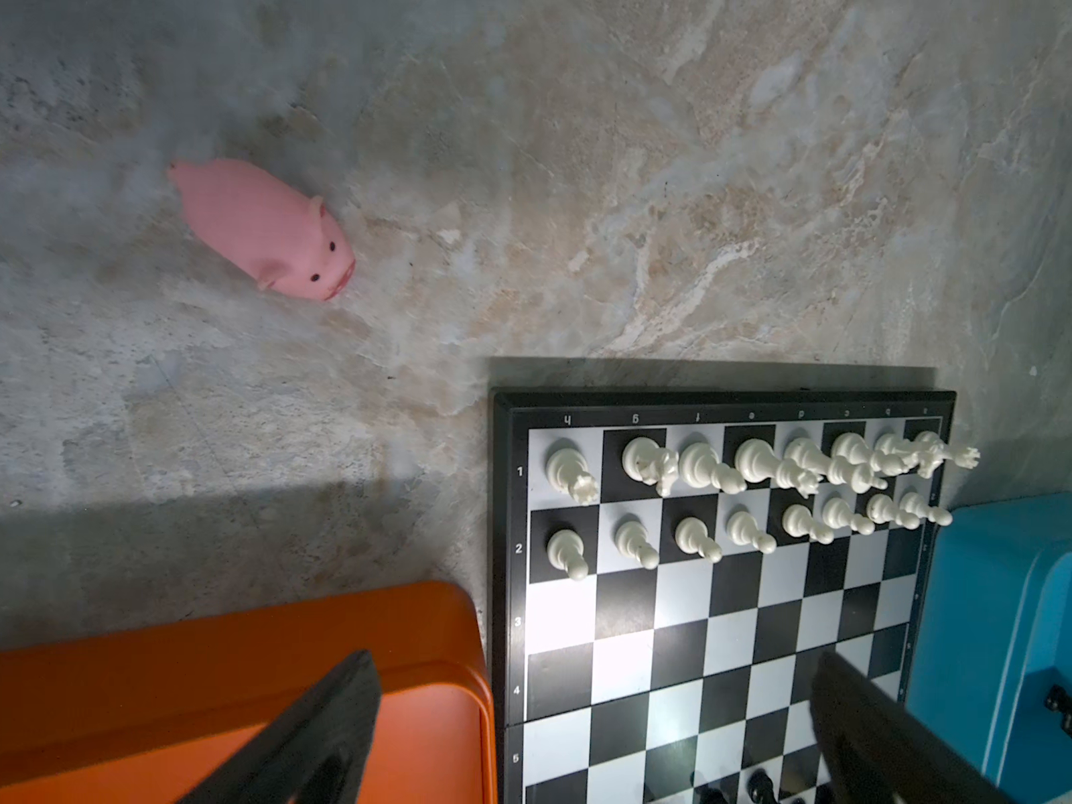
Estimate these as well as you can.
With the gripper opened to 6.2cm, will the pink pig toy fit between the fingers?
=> Yes.
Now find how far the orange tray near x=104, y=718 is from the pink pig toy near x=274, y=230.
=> 13.9cm.
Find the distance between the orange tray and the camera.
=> 12.7cm.
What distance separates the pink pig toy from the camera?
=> 13.9cm.
